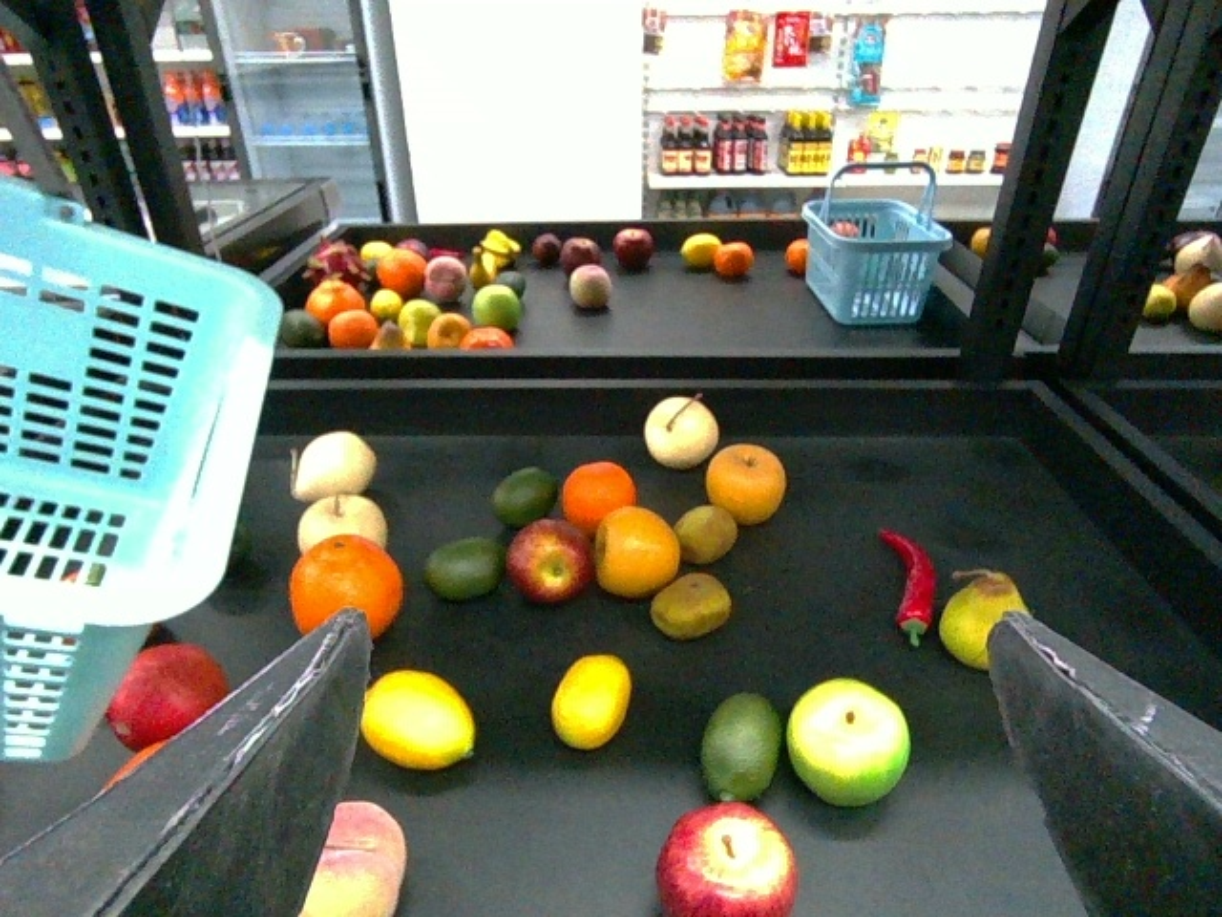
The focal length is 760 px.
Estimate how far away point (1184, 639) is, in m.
0.671
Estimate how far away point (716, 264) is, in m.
1.614
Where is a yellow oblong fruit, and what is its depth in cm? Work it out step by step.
Position in the image: (594, 700)
Edge pixels: (569, 747), (615, 655)
Apparent span = √((615 - 569)² + (747 - 655)²) = 103 px
Actual span ≈ 8.0 cm
Depth = focal length × actual span / apparent span = 760 × 8.0 / 103 = 59.0 cm
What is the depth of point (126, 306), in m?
0.473
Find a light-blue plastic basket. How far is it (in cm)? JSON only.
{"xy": [115, 419], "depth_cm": 53.6}
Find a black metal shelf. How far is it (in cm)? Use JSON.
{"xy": [841, 478], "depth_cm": 89.7}
